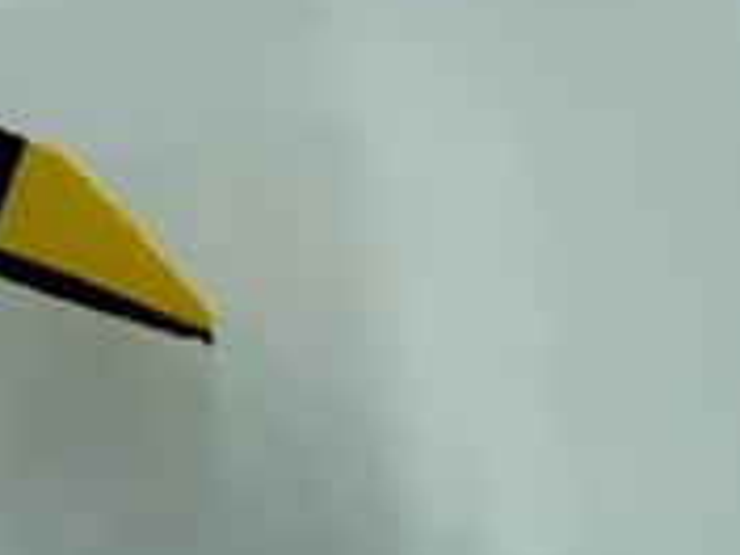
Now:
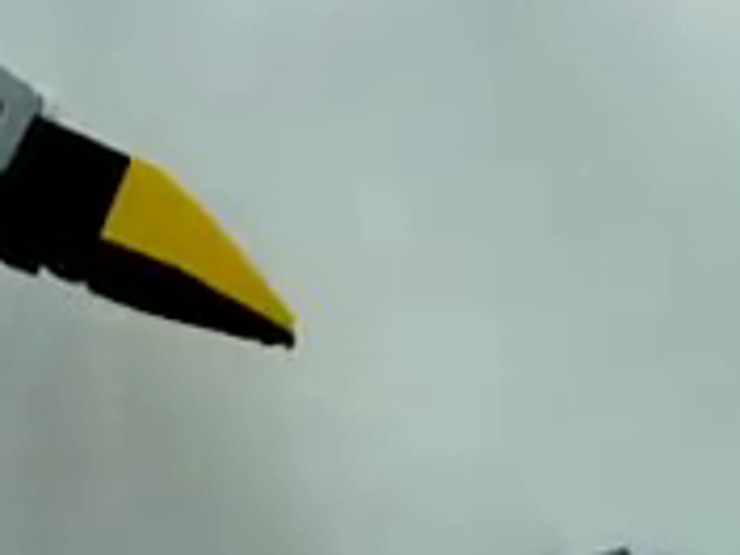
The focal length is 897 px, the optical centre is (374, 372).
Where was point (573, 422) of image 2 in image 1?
[536, 406]
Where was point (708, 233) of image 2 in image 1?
[734, 181]
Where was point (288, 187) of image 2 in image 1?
[243, 75]
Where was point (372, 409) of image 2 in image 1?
[305, 367]
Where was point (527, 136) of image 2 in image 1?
[536, 32]
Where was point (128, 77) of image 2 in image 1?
out of view
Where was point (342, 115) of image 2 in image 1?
out of view
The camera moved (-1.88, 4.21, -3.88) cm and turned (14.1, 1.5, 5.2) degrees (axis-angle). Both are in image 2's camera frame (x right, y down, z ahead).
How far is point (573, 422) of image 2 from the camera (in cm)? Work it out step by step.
Same point in image 1: (536, 406)
Lens distortion: small
With the camera's turn undone = (536, 406) rotated by (-14.1, -1.5, -5.2) degrees = (530, 618)
Shift in y = 618 - 422 = 196 px
Pixels from centre = 618 - 372 = 246 px
Depth = (focal length * move down - pixels from centre * move ahead) / shift = (897 * 4.21 - 246 * (-3.88)) / 196 = (3776.37 - (-954.48)) / 196 = 4730.85 / 196 = 24.1 cm
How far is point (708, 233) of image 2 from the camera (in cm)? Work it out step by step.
Same point in image 1: (734, 181)
Lens distortion: too large to triangulate
Estimated depth: about 27.8 cm
